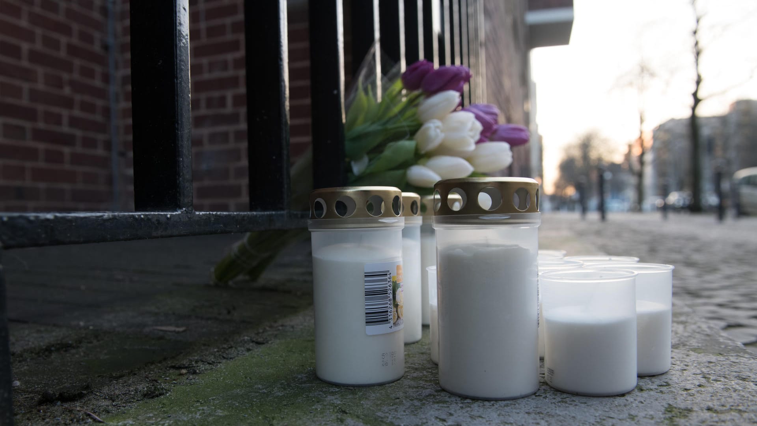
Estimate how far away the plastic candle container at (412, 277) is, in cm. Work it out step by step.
Edges: (411, 192), (411, 343)
Actual span ~ 11.9 cm
Span in the image = 343 - 192 = 151 px
Focal length ~ 600 px
Distance = focal length * actual span / span in the image = 600 * 11.9 / 151 = 47.3 cm
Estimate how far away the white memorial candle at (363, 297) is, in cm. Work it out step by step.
Edges: (355, 186), (358, 385)
Actual span ~ 12.2 cm
Span in the image = sqrt((358 - 355)**2 + (385 - 186)**2) = 199 px
Distance = focal length * actual span / span in the image = 600 * 12.2 / 199 = 36.8 cm
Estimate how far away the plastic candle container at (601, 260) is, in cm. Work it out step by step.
Edges: (564, 259), (639, 259)
Actual span ~ 5.7 cm
Span in the image = 639 - 564 = 75 px
Distance = focal length * actual span / span in the image = 600 * 5.7 / 75 = 45.6 cm
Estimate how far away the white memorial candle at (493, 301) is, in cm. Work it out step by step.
Edges: (486, 177), (486, 399)
Actual span ~ 12.6 cm
Span in the image = 399 - 177 = 222 px
Distance = focal length * actual span / span in the image = 600 * 12.6 / 222 = 34.1 cm
